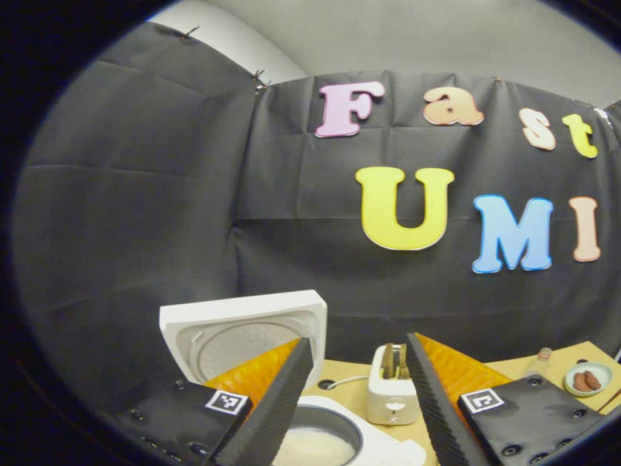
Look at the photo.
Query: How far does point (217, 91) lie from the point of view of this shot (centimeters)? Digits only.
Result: 74.2
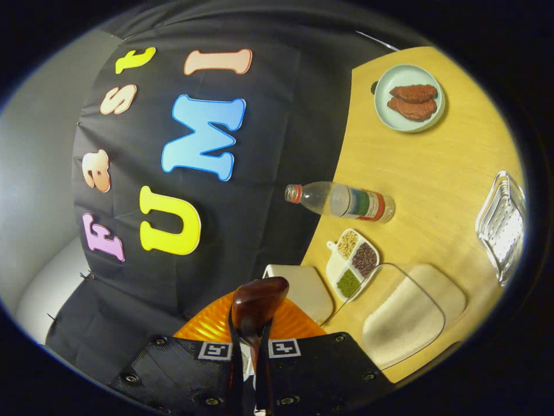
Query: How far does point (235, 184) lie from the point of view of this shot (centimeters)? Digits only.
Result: 62.5
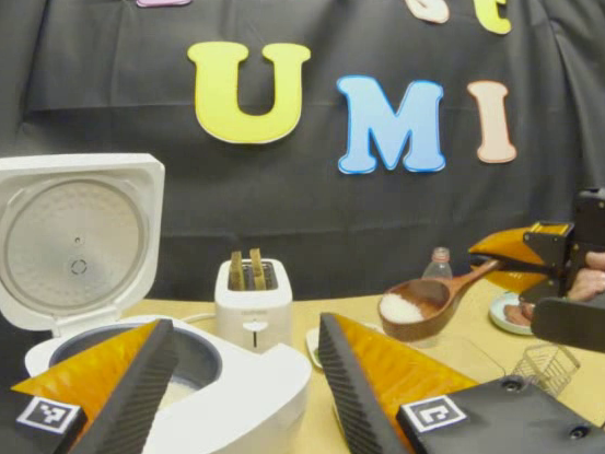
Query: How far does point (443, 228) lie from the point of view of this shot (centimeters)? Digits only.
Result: 103.8
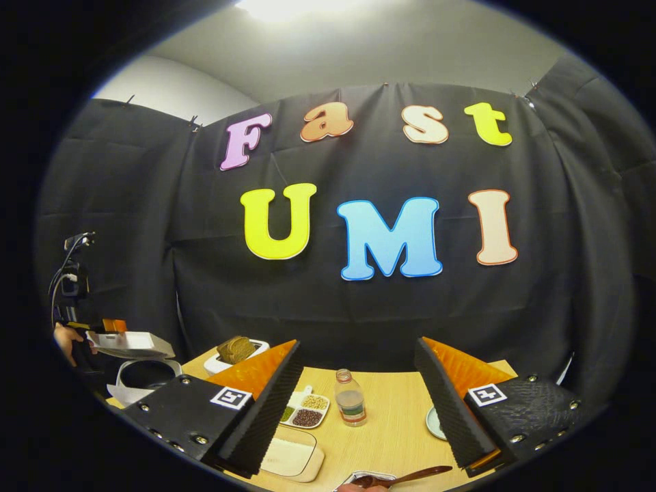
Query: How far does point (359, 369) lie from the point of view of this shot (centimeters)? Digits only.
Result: 67.1
